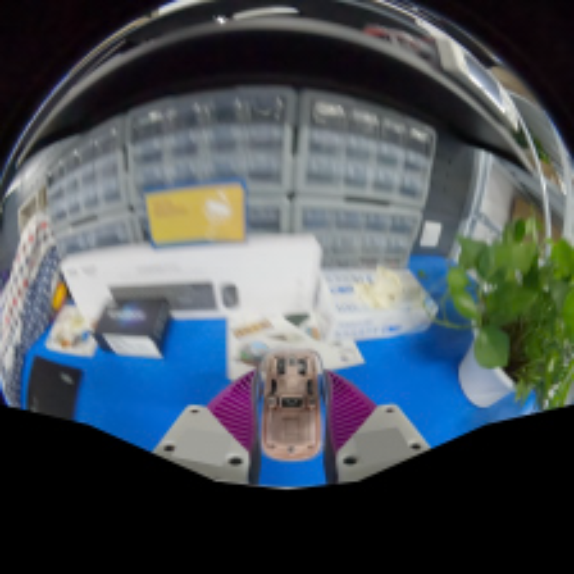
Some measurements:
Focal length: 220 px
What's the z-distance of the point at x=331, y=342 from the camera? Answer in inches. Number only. 14.3
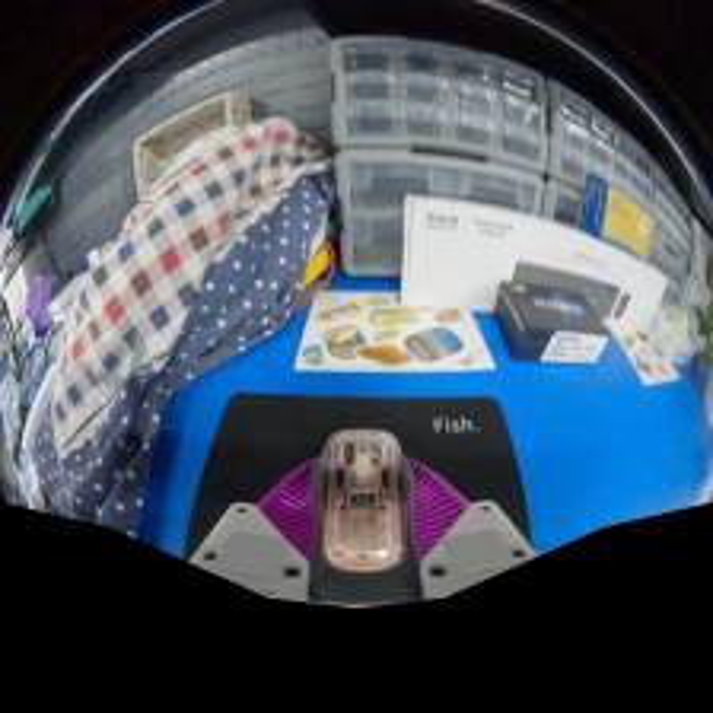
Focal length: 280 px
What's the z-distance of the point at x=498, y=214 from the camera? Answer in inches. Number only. 10.1
